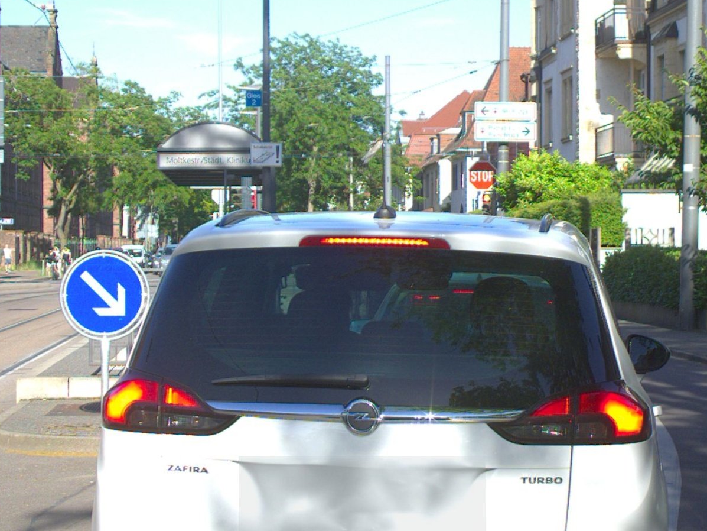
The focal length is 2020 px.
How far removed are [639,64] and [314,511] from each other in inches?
2447

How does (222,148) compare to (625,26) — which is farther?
(625,26)

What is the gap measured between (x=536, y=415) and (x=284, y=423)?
0.73 m

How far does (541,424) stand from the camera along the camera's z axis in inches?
229

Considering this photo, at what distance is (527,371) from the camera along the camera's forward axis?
5.79m

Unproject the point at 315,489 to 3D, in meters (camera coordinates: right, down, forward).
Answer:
(-0.11, 0.64, 5.85)

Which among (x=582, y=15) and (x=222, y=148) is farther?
(x=582, y=15)

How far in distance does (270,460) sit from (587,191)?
147ft

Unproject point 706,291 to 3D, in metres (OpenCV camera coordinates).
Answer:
(6.02, 0.44, 34.55)

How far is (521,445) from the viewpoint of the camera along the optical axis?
19.1ft

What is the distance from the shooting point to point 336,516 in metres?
5.94

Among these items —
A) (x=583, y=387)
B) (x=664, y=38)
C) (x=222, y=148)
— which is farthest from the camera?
(x=664, y=38)

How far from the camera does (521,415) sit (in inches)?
229

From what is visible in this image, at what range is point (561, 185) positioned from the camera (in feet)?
186

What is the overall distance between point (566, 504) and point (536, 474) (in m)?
0.12

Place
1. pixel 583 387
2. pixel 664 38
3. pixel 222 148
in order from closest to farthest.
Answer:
pixel 583 387 → pixel 222 148 → pixel 664 38

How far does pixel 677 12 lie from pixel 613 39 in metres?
5.77

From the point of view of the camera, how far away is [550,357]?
5874mm

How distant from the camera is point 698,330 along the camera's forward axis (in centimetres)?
3427

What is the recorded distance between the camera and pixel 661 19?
64154 mm

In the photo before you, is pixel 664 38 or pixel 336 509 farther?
pixel 664 38

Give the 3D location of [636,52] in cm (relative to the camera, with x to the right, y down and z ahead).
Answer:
(888, -664, 6360)

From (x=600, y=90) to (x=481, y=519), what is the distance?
6191cm
